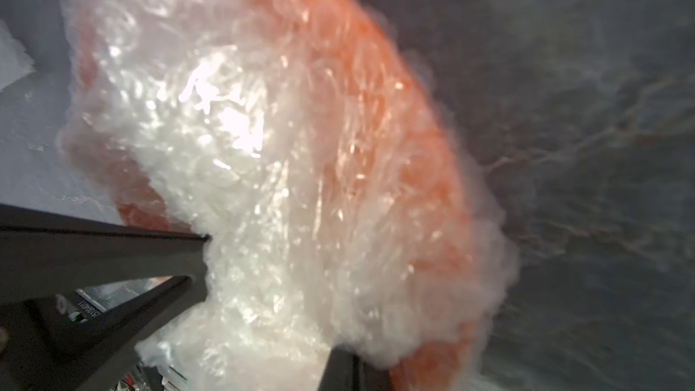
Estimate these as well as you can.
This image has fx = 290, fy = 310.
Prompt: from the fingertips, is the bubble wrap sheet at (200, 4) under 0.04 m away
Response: Nope

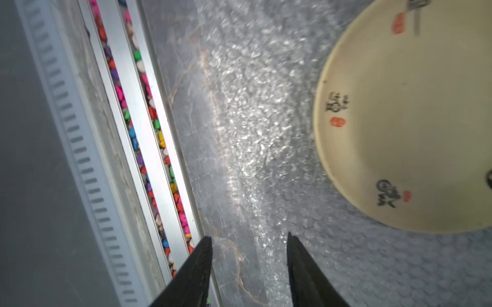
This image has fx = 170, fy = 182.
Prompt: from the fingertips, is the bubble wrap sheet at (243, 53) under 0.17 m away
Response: Yep

